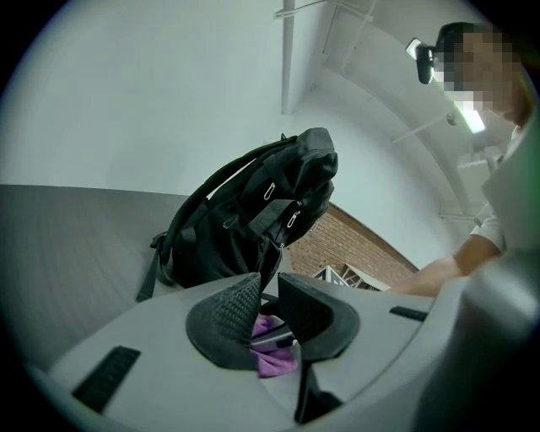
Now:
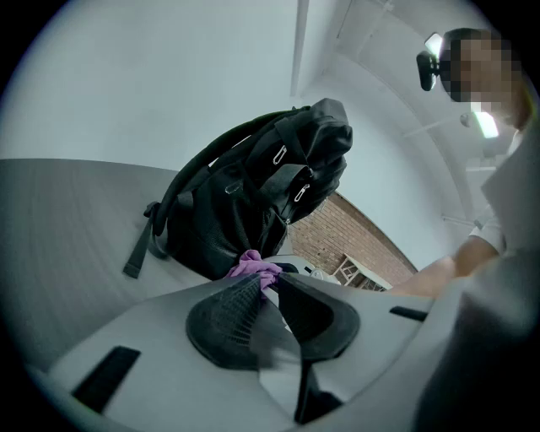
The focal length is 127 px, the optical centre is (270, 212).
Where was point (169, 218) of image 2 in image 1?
[173, 248]
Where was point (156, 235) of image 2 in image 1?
[163, 265]
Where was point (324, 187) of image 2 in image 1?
[314, 212]
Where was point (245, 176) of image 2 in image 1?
[240, 211]
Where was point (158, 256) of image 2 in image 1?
[166, 284]
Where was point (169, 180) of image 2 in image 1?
[169, 206]
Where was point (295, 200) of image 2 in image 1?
[288, 226]
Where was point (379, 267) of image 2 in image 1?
[382, 273]
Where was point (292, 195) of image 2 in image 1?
[284, 222]
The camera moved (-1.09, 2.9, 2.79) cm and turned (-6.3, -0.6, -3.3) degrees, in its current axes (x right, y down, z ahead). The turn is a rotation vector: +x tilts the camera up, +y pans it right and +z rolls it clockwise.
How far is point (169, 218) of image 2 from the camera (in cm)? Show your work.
Same point in image 1: (173, 248)
Lens distortion: too large to triangulate
Depth by eye ≈ 19.9 cm
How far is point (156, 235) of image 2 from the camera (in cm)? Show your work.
Same point in image 1: (163, 265)
Lens distortion: too large to triangulate
Depth by eye ≈ 19.6 cm
